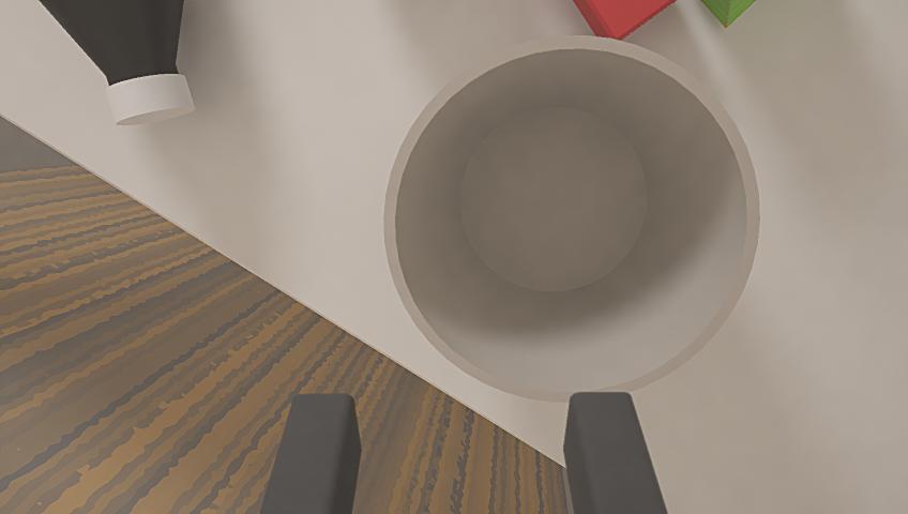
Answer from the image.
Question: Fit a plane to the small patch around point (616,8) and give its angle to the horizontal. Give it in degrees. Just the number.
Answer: 0

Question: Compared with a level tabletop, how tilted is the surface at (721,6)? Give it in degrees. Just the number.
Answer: 90

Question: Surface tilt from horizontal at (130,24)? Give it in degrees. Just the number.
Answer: 40

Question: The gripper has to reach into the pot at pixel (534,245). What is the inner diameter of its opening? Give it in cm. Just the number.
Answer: 10.9

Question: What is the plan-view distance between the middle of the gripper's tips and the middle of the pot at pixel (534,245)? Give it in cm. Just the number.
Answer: 2.8

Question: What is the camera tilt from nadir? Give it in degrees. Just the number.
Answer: 13

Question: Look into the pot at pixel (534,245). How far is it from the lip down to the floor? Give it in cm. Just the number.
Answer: 7.3

